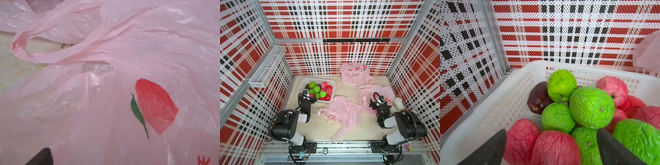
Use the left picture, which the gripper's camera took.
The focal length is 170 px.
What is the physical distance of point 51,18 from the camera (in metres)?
0.199

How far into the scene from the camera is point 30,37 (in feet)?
0.697

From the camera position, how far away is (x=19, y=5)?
35.9cm

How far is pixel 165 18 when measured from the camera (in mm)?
144

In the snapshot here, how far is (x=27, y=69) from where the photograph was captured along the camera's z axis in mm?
294
